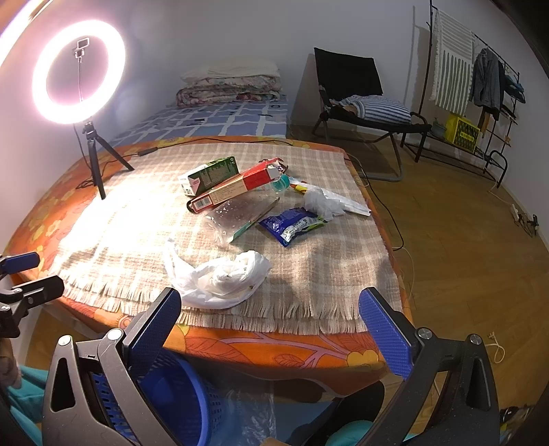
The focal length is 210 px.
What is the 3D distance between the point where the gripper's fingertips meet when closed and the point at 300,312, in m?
0.140

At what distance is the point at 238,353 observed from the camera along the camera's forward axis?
8.37 inches

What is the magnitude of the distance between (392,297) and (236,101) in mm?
1470

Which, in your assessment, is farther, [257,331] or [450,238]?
[450,238]

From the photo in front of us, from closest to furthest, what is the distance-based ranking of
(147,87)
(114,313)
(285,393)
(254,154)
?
(114,313)
(285,393)
(254,154)
(147,87)

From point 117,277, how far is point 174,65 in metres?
1.857

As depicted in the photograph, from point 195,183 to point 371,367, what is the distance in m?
0.401

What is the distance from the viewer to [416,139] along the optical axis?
1.649 m

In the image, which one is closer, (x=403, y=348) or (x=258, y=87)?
(x=403, y=348)

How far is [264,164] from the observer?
0.325m

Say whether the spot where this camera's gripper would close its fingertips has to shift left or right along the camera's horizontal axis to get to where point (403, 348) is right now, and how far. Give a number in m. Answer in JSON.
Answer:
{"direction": "right", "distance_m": 0.050}

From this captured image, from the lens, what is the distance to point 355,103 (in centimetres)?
89.0

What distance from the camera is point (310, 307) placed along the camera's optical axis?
0.797 feet

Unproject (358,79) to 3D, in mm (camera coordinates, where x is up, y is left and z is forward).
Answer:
(1140, -670, 1216)

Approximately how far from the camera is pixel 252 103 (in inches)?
48.91

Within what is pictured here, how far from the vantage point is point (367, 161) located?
50.70 inches

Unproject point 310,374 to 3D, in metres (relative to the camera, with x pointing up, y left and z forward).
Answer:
(-0.183, -0.050, 0.215)

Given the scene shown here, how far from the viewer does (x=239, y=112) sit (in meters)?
1.033

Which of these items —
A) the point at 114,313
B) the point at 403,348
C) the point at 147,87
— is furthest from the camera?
the point at 147,87

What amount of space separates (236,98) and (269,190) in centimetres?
119.6

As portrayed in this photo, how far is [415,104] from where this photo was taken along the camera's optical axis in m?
1.469

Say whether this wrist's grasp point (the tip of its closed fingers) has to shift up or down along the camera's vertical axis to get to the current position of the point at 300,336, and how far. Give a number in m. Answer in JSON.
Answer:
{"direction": "down", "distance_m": 0.095}

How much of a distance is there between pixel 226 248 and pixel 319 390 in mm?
420

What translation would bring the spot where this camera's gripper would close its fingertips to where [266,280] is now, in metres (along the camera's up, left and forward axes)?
(-0.035, 0.006, 0.151)

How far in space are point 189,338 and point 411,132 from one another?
1.256 metres

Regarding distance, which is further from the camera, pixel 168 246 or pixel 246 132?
pixel 246 132

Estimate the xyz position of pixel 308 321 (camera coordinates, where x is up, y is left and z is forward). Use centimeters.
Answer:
(-11.8, -4.8, 24.4)
